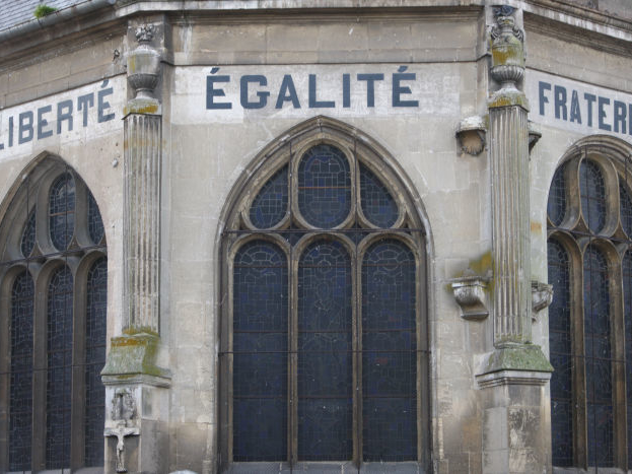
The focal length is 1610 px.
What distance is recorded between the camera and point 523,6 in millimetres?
27223

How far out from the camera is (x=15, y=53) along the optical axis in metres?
29.6

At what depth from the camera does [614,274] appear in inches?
1143

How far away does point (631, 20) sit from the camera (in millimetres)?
28972

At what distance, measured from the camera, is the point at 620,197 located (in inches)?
1158

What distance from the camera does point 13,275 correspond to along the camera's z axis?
29.8 meters

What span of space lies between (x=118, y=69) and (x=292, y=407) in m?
6.67

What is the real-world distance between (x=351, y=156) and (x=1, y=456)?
844 cm

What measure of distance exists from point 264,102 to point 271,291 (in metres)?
3.21

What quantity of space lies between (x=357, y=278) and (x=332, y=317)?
0.78 metres

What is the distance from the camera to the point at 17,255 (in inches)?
1174

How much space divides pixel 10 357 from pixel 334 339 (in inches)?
256

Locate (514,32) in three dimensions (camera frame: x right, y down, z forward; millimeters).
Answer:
(3325, -3410, 26834)

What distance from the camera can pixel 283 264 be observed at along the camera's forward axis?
89.1 ft

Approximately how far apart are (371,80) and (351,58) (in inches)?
20.2

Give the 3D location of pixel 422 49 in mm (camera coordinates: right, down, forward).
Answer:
(1809, -3188, 27268)

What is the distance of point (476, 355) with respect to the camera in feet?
85.6

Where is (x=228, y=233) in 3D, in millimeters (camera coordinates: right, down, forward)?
(-1468, -51, 27028)
